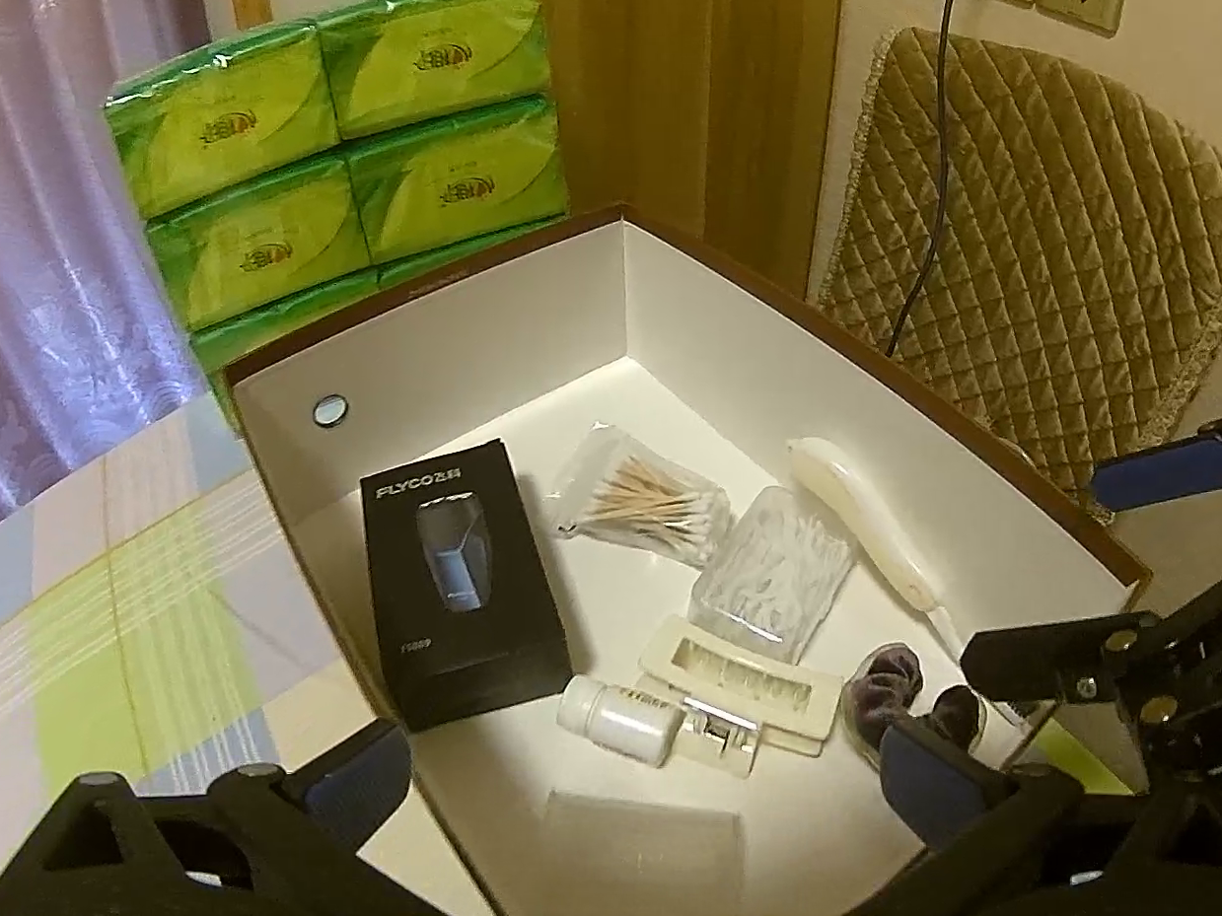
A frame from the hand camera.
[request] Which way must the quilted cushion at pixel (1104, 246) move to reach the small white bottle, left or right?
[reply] left
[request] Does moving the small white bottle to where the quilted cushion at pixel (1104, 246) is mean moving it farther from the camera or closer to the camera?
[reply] farther
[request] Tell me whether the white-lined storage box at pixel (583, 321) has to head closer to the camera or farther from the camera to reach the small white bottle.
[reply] closer
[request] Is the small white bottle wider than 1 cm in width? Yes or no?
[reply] yes
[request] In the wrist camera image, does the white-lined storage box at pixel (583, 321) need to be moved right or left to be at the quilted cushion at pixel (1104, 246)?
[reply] right
